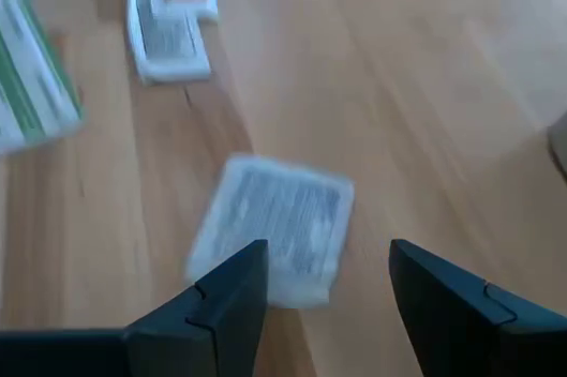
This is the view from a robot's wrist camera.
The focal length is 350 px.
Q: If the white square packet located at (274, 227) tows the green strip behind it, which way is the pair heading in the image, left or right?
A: right
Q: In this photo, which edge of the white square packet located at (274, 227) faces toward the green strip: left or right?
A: left
